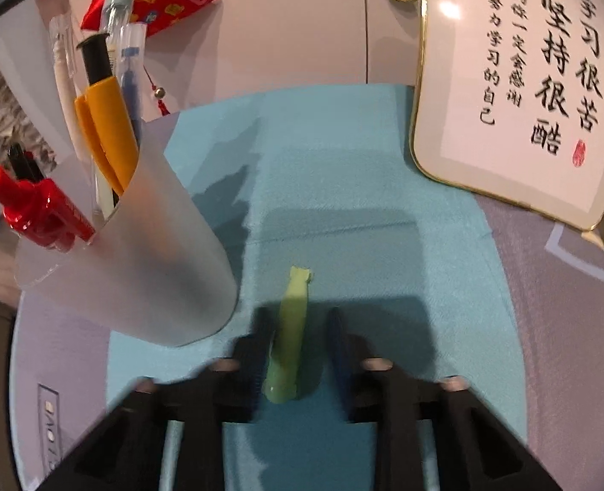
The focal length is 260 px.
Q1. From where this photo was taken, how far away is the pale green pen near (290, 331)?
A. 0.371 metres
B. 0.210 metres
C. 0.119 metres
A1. C.

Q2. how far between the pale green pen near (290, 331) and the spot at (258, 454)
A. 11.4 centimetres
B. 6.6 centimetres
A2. B.

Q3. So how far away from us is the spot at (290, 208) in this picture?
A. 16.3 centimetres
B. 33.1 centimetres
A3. A.

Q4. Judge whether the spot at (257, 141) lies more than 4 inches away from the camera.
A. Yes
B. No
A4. A.

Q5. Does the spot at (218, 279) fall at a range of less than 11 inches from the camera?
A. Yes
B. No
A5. A.

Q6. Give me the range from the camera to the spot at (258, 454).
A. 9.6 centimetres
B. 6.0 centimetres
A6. A.

